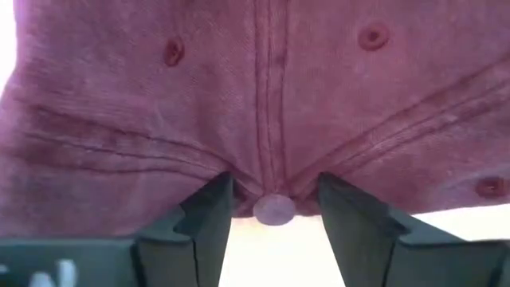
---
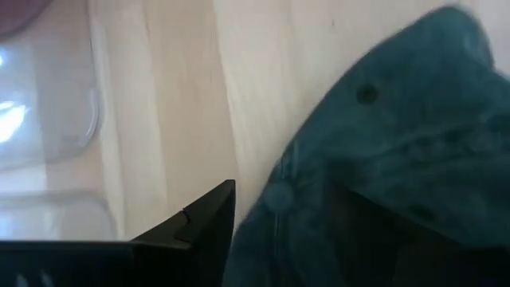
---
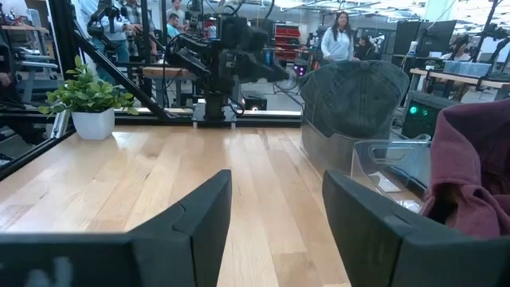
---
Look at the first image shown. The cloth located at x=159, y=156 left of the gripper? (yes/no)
Yes.
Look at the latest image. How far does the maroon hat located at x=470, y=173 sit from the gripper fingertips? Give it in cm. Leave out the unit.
19.5
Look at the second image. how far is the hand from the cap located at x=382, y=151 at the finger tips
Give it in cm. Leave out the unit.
5.2
